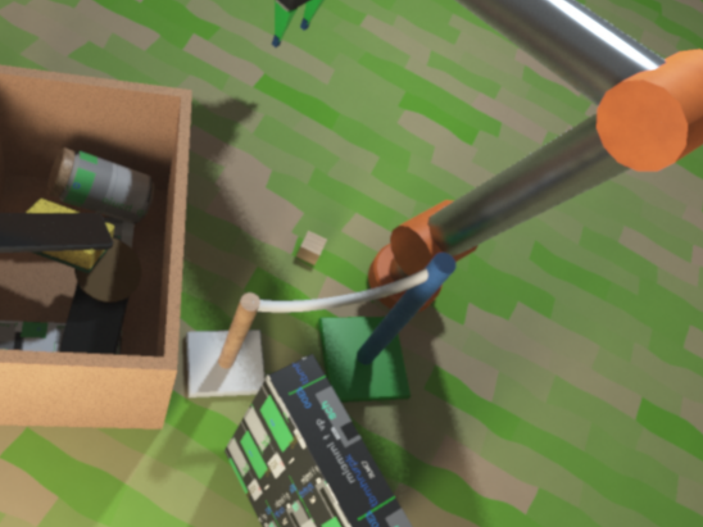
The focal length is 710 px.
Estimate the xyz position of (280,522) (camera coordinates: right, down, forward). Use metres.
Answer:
(-0.082, 0.294, 0.813)

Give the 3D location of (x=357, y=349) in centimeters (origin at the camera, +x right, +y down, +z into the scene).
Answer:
(0.7, 12.3, 102.6)

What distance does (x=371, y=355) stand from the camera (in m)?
0.990

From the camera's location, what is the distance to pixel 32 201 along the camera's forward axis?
995 mm

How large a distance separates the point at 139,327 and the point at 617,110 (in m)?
0.651

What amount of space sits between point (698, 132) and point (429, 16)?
0.930 m

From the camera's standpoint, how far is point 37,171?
3.289 ft

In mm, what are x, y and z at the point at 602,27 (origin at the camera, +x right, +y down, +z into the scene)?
(233, -220, 670)

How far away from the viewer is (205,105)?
1.174 m

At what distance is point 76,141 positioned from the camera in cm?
95.1

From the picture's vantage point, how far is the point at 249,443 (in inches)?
31.72

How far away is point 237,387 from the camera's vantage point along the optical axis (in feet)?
3.104

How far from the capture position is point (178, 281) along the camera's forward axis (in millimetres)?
769

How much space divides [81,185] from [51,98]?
0.116 meters

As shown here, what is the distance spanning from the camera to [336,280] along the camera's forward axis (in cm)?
108.8
